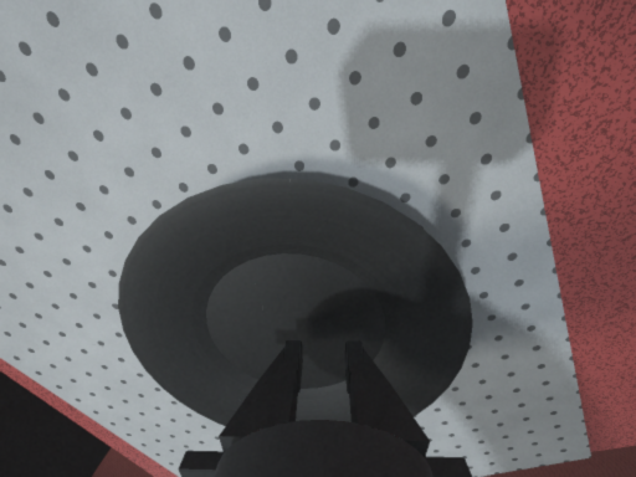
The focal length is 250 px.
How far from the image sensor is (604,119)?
0.10 metres

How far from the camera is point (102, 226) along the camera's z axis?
127 mm

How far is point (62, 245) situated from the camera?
0.13 m

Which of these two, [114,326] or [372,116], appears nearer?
[372,116]

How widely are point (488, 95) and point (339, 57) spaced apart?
5.8 cm

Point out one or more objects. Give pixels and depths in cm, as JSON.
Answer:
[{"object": "plate", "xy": [291, 285], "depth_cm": 13.2}]

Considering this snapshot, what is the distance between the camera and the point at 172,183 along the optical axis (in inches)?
4.52

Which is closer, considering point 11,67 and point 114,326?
point 11,67

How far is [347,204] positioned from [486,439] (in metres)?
0.22

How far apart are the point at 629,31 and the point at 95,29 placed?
0.621 feet

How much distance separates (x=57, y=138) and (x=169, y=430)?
22.8 centimetres

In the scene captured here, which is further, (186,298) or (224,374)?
(224,374)

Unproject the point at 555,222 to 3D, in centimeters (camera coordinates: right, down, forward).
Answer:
(11.1, -0.7, 11.5)

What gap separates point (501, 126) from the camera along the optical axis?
9.8cm

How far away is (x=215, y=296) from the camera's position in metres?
0.14

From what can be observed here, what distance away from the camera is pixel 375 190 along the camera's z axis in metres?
0.11

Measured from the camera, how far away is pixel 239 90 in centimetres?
9.7

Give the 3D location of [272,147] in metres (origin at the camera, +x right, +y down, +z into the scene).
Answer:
(-0.019, -0.039, 0.106)
